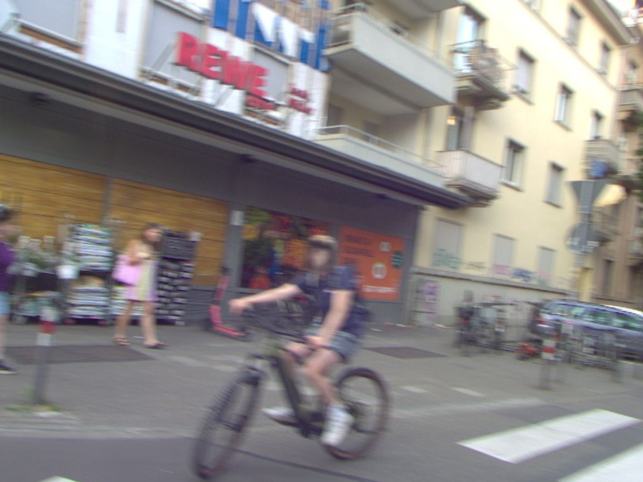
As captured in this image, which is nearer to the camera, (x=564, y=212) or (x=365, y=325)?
(x=365, y=325)

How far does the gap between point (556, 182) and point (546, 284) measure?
14.0 feet

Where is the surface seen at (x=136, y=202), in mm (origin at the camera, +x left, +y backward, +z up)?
(3431, -10558, 669)

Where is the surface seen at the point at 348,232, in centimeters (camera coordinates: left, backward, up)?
(-69, -1481, 21)

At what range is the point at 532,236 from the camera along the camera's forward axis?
2300 centimetres

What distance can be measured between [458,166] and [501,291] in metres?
6.37

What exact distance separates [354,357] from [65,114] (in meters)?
7.51

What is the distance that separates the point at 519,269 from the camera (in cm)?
2243

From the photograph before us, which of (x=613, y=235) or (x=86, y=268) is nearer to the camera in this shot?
(x=86, y=268)

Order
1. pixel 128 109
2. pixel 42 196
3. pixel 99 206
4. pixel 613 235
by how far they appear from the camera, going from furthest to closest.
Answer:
1. pixel 613 235
2. pixel 99 206
3. pixel 42 196
4. pixel 128 109

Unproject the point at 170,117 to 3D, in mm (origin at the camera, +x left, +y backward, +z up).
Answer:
(2406, -9174, 1889)

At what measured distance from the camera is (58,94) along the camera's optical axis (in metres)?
9.11

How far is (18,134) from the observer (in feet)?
29.7

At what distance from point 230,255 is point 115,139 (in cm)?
329

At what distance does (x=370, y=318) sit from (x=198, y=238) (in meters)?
6.57

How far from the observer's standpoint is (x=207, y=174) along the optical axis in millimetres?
11601

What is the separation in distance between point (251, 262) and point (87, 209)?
3777 millimetres

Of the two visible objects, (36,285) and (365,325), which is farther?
(36,285)

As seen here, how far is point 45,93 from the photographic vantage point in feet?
30.1

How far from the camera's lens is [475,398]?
7725 mm

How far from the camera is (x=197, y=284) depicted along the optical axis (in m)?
11.6

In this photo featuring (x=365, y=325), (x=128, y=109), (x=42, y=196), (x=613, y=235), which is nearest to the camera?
(x=365, y=325)

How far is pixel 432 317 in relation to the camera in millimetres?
17337
